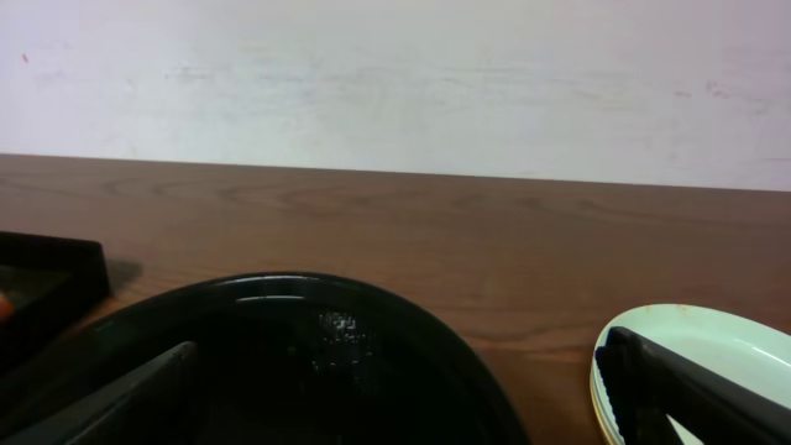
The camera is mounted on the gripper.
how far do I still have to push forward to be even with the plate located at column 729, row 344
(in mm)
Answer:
Roughly 167 mm.
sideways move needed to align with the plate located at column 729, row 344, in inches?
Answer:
10.1 in right to line up with the plate located at column 729, row 344.
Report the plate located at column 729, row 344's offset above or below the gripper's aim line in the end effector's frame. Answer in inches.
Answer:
The TCP, moving up or down in the gripper's frame to center on the plate located at column 729, row 344, needs to go 5.5 in down.
